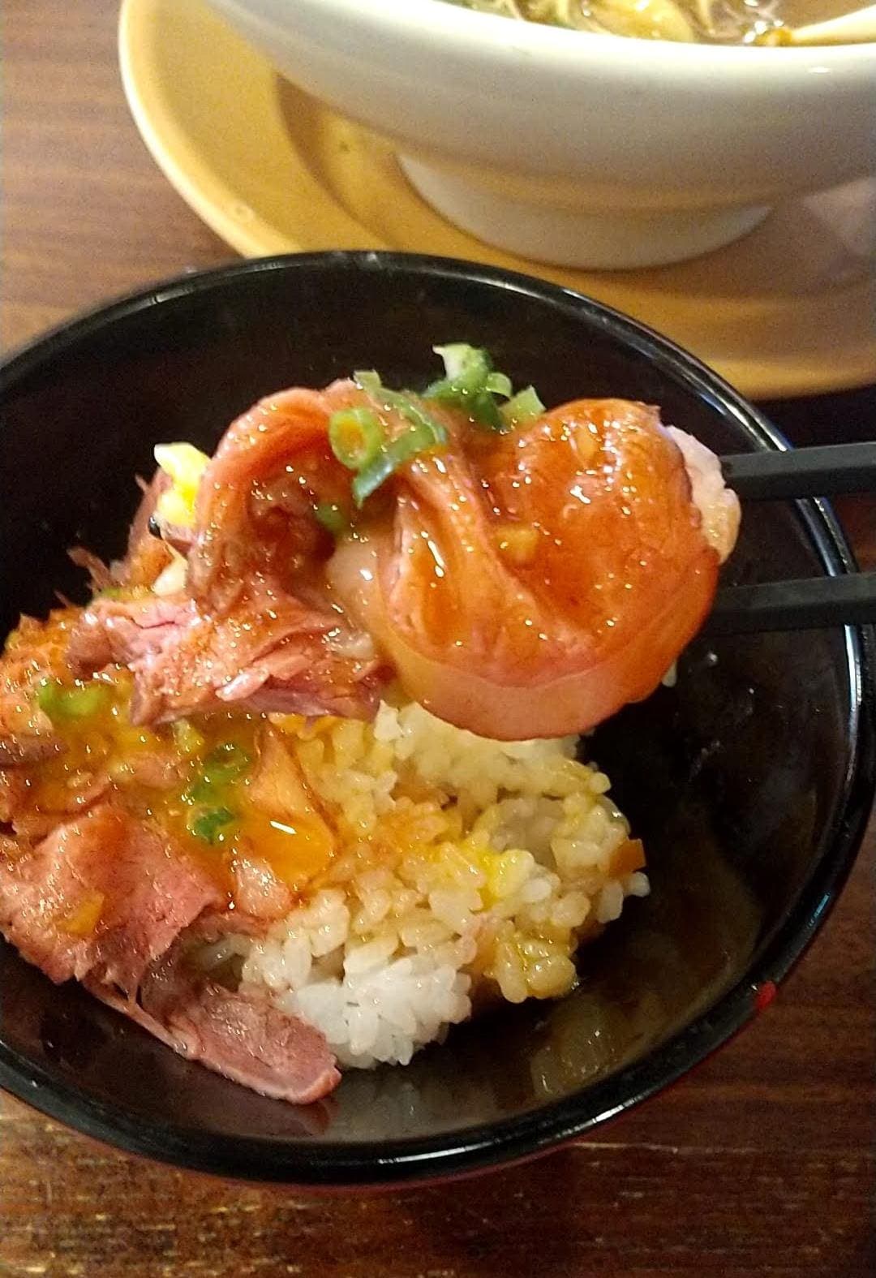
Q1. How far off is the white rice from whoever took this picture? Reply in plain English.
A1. From the lens, the white rice is about 212 millimetres away.

